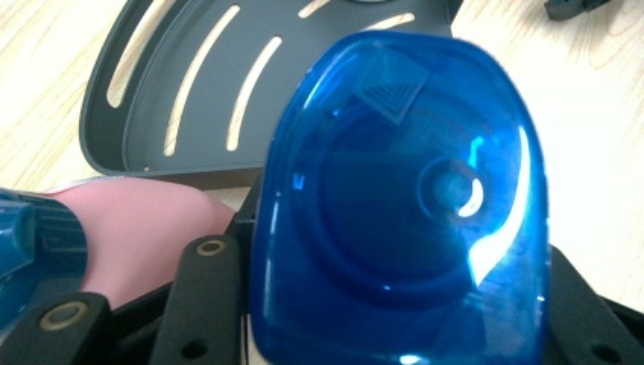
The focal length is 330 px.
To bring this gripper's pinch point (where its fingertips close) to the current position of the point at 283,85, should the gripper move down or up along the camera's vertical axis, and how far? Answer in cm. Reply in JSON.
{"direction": "up", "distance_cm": 7.2}

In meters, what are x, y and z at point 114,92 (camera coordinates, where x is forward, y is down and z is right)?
(0.206, -0.057, -0.131)

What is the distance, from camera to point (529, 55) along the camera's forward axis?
222mm

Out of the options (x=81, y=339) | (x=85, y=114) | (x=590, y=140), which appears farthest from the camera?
(x=590, y=140)

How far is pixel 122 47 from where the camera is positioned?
193 mm

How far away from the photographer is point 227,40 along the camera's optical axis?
0.227 meters

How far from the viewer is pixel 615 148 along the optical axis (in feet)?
0.679

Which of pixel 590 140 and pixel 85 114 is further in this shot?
pixel 590 140

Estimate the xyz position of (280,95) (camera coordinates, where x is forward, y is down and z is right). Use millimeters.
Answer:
(218, -58, -28)

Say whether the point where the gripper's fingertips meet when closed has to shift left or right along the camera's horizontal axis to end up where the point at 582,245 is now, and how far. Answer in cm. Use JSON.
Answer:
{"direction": "right", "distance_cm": 14.5}

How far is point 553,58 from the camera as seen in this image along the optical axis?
0.222m

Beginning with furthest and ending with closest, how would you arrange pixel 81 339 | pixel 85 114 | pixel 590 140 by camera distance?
pixel 590 140 → pixel 85 114 → pixel 81 339

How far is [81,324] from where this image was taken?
0.053 metres

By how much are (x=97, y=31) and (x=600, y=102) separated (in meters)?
0.347

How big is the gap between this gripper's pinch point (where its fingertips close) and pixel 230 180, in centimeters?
9.6

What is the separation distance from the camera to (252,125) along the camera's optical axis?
8.40 inches

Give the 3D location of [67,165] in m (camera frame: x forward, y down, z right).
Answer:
(0.211, -0.012, -0.165)

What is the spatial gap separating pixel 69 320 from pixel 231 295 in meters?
0.026

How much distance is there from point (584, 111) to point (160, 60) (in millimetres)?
283

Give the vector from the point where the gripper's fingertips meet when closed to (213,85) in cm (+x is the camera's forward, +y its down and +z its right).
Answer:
(10.6, -7.2, -8.2)

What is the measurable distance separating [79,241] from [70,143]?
0.546ft

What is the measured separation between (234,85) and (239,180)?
2.81 inches

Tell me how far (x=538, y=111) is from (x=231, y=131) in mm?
200

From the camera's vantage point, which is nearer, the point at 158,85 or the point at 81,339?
the point at 81,339

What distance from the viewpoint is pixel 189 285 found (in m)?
0.063

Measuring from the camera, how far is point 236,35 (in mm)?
228

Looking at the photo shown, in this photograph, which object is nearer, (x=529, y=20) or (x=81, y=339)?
(x=81, y=339)
